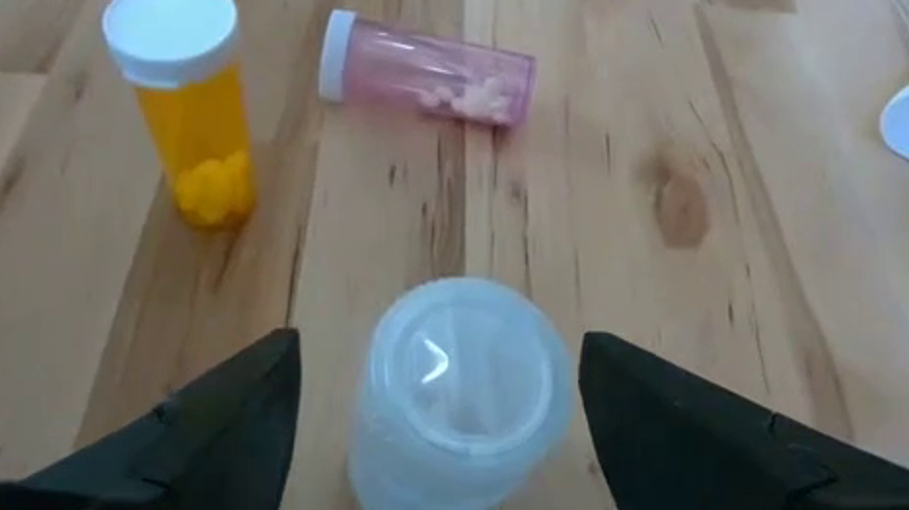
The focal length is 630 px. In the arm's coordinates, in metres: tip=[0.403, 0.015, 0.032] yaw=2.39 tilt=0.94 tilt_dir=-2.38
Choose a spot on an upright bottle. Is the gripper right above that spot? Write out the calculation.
Upright bottle: at (454, 405)
Where the gripper would land: (453, 362)
Offset right in the picture: about -0.001 m
Offset up in the picture: about -0.011 m
Picture right, in the arm's axes = (cos(yaw), sin(yaw)) = (cos(2.39), sin(2.39)) = (-0.731, 0.683)
Picture up, in the arm's axes = (-sin(yaw), cos(yaw)) = (-0.683, -0.731)
Move = offset right * picture right + offset up * picture up = -0.001 * (-0.731, 0.683) + (-0.011) * (-0.683, -0.731) = (0.008, 0.007) m
Target = tip + move = (0.403, 0.015) + (0.008, 0.007) = (0.411, 0.022) m
Distance to move = sqrt(0.008^2 + 0.007^2) = 0.011 m
Lined up (within 0.02 m)? 0.011 < 0.02, so yes
